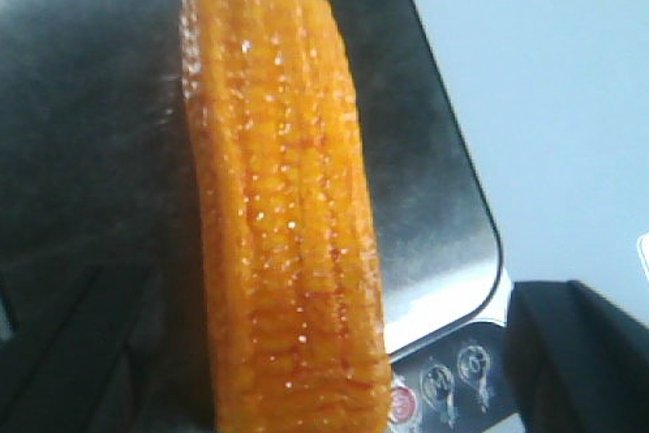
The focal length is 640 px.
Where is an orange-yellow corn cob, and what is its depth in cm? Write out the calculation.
Pixel: (295, 311)
Edges: (202, 212), (368, 195)
Apparent span = sqrt((368 - 202)**2 + (212 - 195)**2) = 167 px
Physical span ~ 3.8 cm
Distance = focal length * physical span / apparent span = 640 * 3.8 / 167 = 14.6 cm
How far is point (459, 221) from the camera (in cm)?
19.8
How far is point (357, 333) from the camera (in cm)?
14.0
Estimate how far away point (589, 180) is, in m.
0.266
